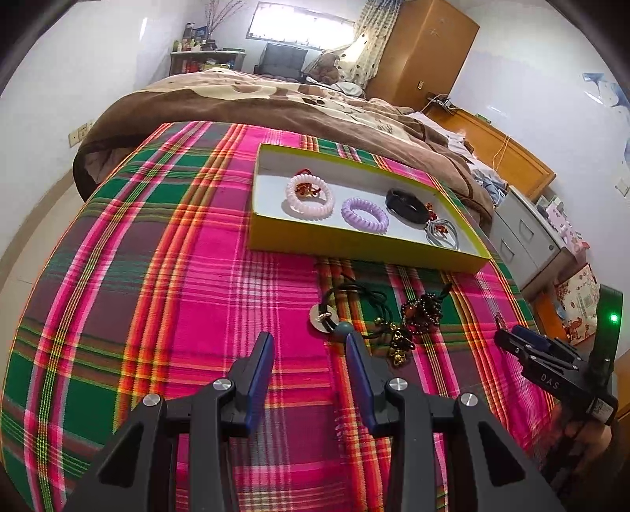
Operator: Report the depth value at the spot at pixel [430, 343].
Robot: 17.6 centimeters
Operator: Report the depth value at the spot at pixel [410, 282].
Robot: 21.6 centimeters
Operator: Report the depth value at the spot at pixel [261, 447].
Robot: 10.1 centimeters
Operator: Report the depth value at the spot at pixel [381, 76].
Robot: 186.3 centimeters
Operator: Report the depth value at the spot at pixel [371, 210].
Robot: 26.6 centimeters
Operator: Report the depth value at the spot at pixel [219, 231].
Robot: 18.7 centimeters
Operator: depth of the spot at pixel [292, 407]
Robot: 12.0 centimeters
